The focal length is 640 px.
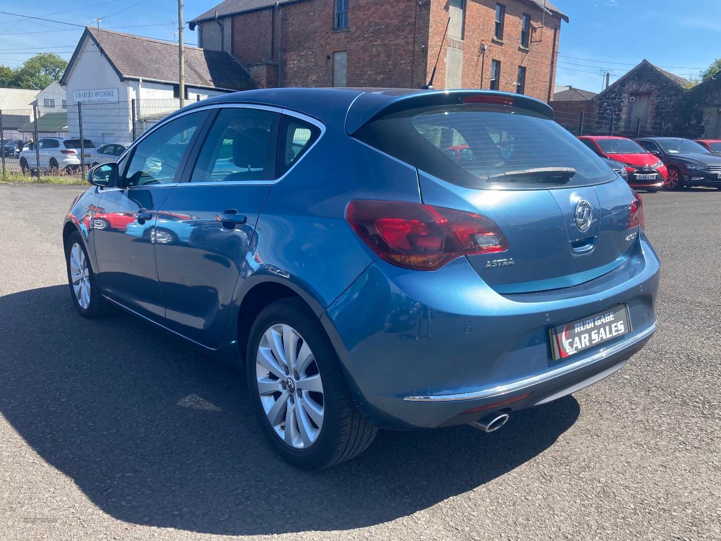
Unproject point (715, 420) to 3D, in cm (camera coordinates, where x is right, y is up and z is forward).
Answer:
(191, -81, 342)

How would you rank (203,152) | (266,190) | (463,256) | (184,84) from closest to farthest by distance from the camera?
(463,256) → (266,190) → (203,152) → (184,84)

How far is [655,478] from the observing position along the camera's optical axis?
287 centimetres

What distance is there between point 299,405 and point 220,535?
66cm

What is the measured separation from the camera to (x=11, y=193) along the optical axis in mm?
15603

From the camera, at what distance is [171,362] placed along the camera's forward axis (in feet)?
14.2

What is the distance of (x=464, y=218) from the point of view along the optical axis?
8.27ft

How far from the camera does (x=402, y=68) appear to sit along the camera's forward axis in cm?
2848

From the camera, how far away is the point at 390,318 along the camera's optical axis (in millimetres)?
2445

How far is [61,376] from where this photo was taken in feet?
13.4

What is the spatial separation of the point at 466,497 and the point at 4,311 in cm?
446

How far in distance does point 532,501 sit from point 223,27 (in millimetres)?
39931

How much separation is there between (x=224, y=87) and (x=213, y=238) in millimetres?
33272

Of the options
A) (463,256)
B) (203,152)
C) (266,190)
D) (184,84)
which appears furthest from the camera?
(184,84)

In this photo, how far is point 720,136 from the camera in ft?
109

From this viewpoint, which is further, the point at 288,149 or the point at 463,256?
the point at 288,149

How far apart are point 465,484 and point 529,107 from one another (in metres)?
2.01

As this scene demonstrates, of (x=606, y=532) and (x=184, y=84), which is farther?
(x=184, y=84)

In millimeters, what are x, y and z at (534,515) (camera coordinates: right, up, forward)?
(715, -1008, 2611)

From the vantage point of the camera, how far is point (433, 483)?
9.44 feet

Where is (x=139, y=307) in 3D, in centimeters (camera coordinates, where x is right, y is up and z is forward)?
(-150, -25, 431)

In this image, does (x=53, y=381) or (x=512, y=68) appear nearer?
(x=53, y=381)

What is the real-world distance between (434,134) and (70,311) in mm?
4067
